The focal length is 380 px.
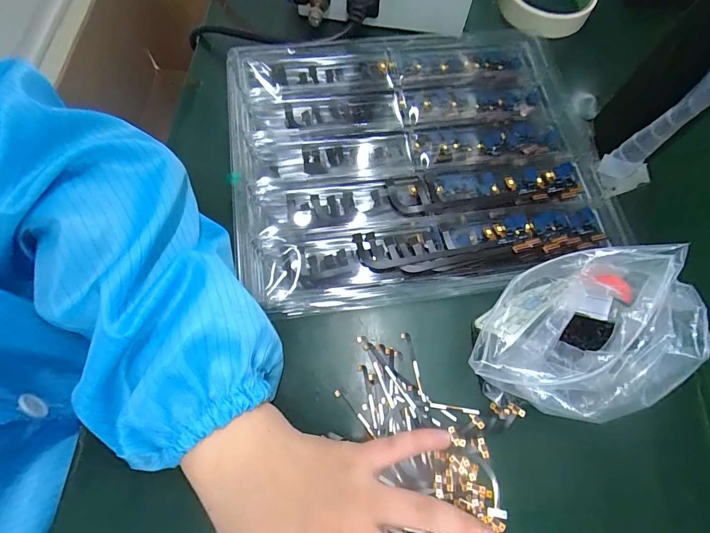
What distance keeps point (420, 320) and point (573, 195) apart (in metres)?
0.15

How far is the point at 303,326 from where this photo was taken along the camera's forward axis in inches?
10.39

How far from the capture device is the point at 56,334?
0.785ft

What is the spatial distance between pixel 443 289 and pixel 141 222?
0.634 feet

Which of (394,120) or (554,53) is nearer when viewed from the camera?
(394,120)

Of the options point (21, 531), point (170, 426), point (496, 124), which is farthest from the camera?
point (496, 124)

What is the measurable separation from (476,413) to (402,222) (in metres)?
0.14

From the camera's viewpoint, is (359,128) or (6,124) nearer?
(6,124)

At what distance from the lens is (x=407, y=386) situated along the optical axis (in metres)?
0.25

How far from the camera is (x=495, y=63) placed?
341 mm

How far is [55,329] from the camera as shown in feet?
0.77

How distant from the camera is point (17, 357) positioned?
0.24 meters

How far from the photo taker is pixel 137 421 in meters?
0.18

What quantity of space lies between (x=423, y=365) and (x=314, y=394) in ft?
0.24

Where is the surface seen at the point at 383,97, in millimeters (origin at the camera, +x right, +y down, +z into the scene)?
(23, -140, 316)

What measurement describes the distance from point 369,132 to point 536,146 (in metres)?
0.13

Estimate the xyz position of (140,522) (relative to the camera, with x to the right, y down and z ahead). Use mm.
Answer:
(-124, 148, 220)

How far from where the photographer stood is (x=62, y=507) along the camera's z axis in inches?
8.70

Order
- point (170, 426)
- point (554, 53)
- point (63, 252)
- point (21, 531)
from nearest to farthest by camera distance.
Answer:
point (170, 426) → point (63, 252) → point (21, 531) → point (554, 53)

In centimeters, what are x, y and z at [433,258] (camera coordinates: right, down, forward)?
(5.3, -0.6, 25.7)

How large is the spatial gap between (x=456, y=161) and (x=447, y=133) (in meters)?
0.03

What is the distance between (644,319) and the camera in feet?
0.63

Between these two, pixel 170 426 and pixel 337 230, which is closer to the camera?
pixel 170 426
